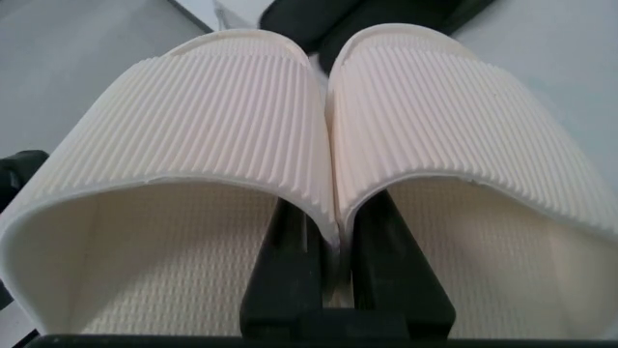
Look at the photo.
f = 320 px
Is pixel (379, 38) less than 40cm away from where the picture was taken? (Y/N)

Y.

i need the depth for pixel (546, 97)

28.5cm.

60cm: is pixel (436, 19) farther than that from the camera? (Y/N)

N.

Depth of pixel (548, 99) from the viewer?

28.4cm.

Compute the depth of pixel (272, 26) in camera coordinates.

33.1cm.

